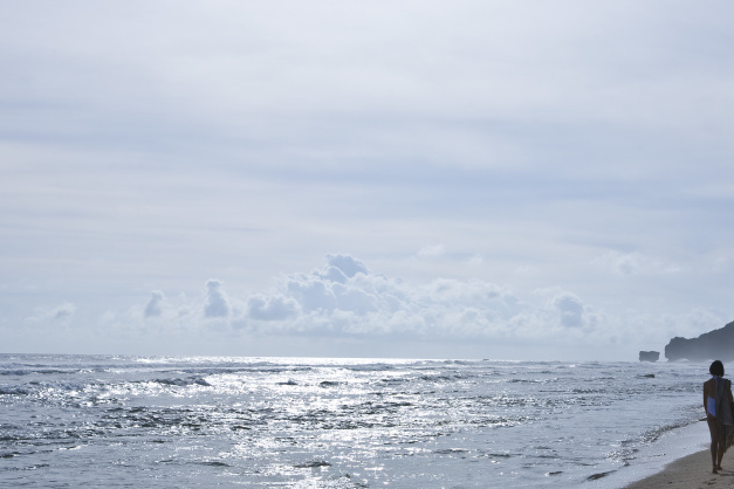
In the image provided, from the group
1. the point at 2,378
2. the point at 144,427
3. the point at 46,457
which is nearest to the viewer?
the point at 46,457

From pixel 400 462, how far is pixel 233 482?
347 cm

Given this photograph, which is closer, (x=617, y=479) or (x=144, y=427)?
(x=617, y=479)

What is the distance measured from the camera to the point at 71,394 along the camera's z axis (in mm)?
39714

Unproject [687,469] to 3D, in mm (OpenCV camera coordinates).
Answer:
(5138, 3610, 13306)

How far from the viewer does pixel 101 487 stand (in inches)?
499

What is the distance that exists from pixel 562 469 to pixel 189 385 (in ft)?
134

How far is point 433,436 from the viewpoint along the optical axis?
20063 mm

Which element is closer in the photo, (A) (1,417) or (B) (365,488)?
(B) (365,488)

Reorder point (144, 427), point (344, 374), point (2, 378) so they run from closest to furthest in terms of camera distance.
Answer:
point (144, 427) → point (2, 378) → point (344, 374)

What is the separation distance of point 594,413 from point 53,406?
63.4 ft

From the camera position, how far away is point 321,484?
504 inches

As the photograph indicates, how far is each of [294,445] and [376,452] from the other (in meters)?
2.31

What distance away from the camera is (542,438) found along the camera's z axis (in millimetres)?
19442

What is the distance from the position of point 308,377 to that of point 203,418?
149 feet

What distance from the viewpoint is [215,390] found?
154 ft

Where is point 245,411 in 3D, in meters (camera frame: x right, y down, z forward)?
(-4.30, 5.93, 30.50)

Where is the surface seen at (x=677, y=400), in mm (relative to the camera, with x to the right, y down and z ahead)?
(12908, 6504, 34572)

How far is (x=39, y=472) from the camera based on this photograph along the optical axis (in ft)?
46.8

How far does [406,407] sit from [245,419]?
7.87 metres

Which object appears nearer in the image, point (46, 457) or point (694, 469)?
point (694, 469)

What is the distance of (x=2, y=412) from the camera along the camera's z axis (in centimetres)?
2835

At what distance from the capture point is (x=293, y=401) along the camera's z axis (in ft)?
121
